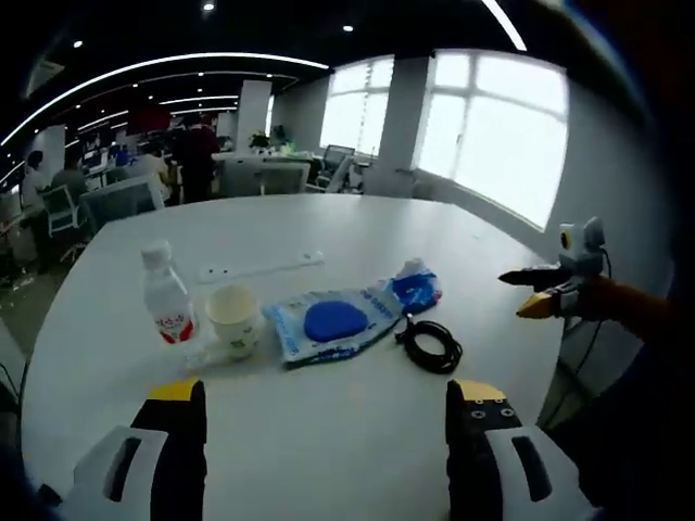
Need depth of the spot at pixel [462, 105] from the camera.
A. 770.6 cm
B. 357.0 cm
C. 1663.4 cm
D. 165.4 cm
Answer:
D.
Has the spot at pixel [252, 266] got more than 40 cm of space between it and the camera?
A. No
B. Yes
Answer:
B.
Find the real distance, not the image one, between the spot at pixel [252, 266] and the spot at pixel [188, 227].
A. 34.7 cm
B. 17.5 cm
C. 24.7 cm
Answer:
A.
Which is closer to the camera if you compare the spot at pixel [260, 342] and the spot at pixel [314, 446]?
A. the spot at pixel [260, 342]
B. the spot at pixel [314, 446]
Answer:
B.
